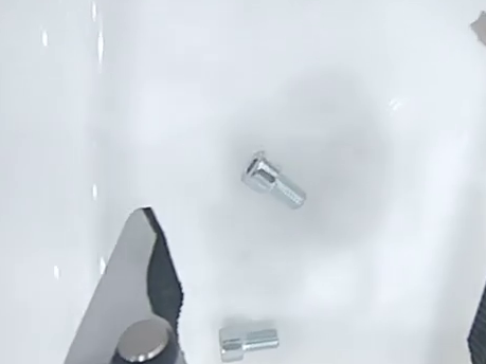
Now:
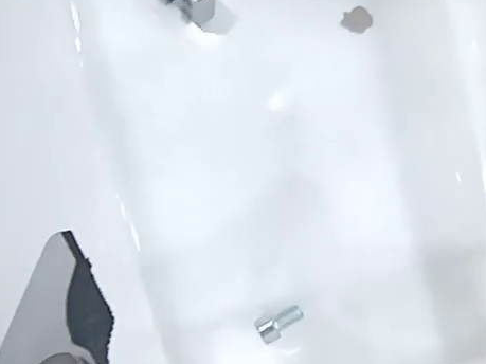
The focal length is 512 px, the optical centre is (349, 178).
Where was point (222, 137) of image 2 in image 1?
[259, 106]
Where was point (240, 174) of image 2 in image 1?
[264, 161]
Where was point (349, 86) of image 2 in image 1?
[446, 106]
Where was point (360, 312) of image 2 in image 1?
[342, 362]
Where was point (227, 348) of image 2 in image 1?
hidden
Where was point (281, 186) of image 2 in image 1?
[309, 194]
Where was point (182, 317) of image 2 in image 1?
hidden
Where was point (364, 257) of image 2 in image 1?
[373, 307]
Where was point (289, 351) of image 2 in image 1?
out of view
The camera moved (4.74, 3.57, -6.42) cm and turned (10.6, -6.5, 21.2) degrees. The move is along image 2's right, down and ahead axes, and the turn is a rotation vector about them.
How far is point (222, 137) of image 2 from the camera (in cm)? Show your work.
Match in image 1: (259, 106)
Lens distortion: small
Without the rotation = (259, 106) rotated by (-10.6, 6.5, -21.2) degrees = (315, 226)
Disparity in x = 315 - 222 = 93 px
Pixels from centre = 315 - 349 = -34 px
Depth = (focal length × move right - pixels from centre × move ahead) / disparity = (512 × 4.74 - (-34) × (-6.42)) / 93 = (2426.88 - 218.28) / 93 = 2208.6 / 93 = 23.7 cm
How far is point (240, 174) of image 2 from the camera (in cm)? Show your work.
Match in image 1: (264, 161)
Lens distortion: small
Without the rotation = (264, 161) rotated by (-10.6, 6.5, -21.2) degrees = (338, 275)
Disparity in y = 275 - 174 = 101 px
Pixels from centre = 275 - 178 = 97 px
Depth = (focal length × move down - pixels from centre × move ahead) / disparity = (512 × 3.57 - 97 × (-6.42)) / 101 = (1827.84 - (-622.74)) / 101 = 2450.58 / 101 = 24.3 cm
